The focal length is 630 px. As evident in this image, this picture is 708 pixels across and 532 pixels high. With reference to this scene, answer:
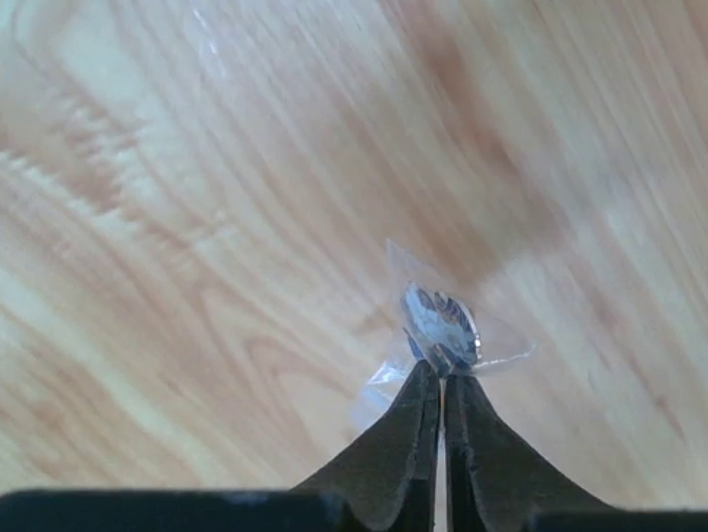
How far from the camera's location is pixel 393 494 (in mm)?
74

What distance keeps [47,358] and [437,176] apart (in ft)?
0.400

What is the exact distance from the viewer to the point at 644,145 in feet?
0.459

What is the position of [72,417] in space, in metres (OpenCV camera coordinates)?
(-0.083, 0.046, 0.200)

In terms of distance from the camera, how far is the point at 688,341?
0.163 metres

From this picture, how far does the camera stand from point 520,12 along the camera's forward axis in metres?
0.131

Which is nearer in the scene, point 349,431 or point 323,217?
point 323,217

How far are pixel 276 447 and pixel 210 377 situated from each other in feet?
0.103

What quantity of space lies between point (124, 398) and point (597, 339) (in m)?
0.138

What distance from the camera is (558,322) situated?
16.5 cm

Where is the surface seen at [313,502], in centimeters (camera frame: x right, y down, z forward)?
(-0.2, 1.3, 3.4)

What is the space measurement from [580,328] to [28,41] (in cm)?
14.6

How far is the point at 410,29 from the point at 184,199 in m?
0.067

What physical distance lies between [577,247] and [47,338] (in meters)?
0.145

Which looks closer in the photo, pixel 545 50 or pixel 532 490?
pixel 532 490

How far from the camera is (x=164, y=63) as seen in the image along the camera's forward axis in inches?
5.74

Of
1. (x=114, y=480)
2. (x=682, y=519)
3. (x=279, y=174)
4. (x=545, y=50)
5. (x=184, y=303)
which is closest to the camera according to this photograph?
(x=682, y=519)

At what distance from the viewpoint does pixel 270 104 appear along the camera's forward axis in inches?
5.79

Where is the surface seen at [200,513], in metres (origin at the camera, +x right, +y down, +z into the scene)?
(-0.008, 0.013, 0.034)

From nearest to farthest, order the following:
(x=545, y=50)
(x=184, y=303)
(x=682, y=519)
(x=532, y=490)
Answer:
(x=682, y=519) < (x=532, y=490) < (x=545, y=50) < (x=184, y=303)

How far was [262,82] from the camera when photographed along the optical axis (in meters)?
0.145

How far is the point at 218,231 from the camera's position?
0.164m
